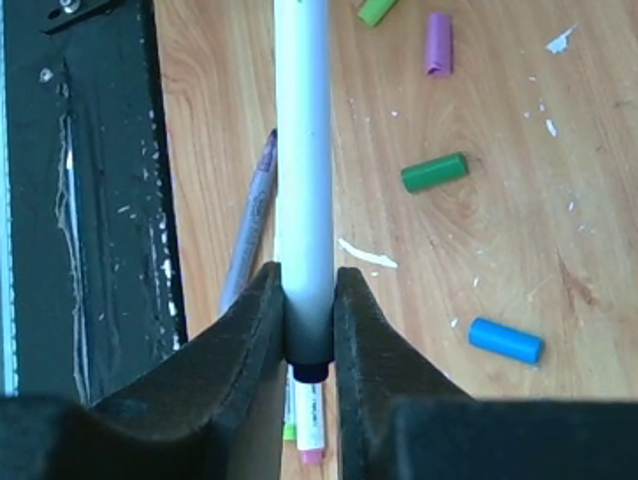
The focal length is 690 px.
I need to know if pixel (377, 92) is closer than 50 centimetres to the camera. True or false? True.
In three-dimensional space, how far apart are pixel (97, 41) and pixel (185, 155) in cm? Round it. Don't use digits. Eleven centimetres.
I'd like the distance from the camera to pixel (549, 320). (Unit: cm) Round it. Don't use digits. Thirty centimetres.
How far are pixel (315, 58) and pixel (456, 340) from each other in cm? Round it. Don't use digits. Twenty-three centimetres.
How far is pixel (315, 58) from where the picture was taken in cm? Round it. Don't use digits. Eleven centimetres.
